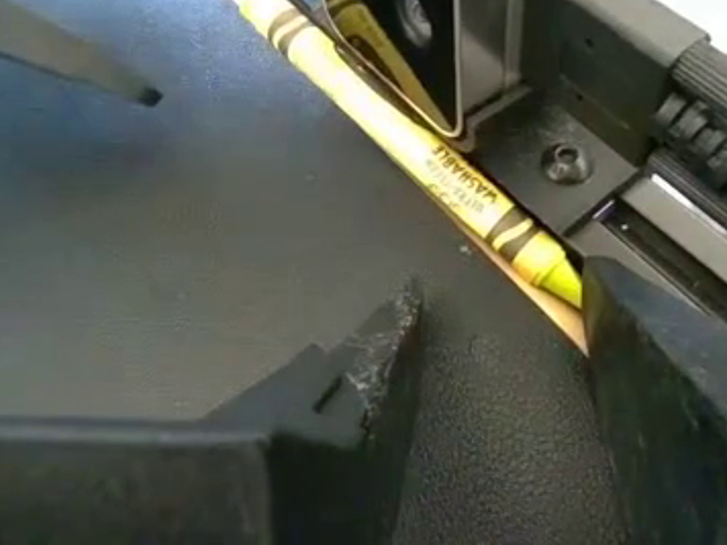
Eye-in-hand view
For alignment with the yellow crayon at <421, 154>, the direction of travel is left.
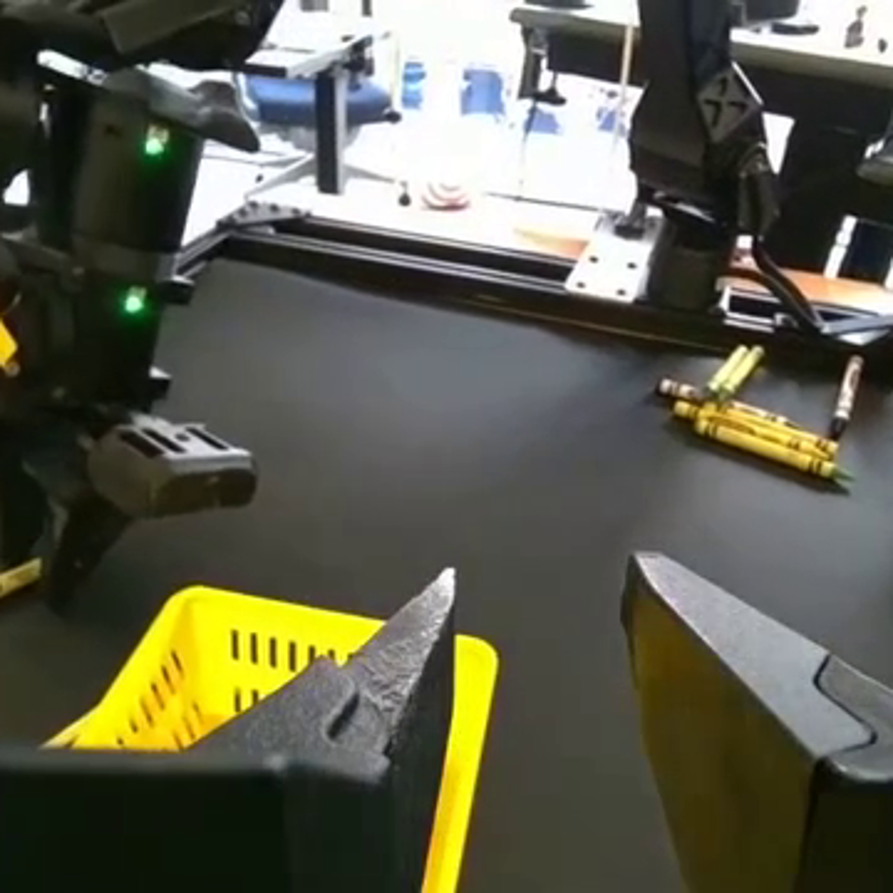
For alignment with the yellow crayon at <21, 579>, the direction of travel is left.
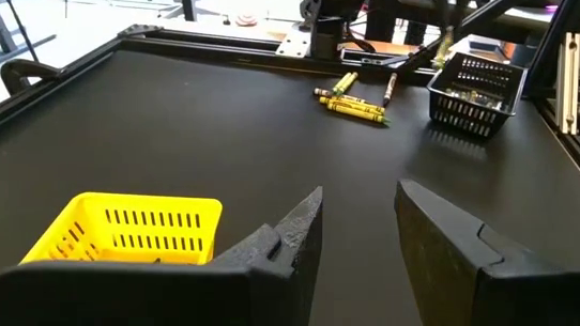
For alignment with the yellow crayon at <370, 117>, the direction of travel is right.
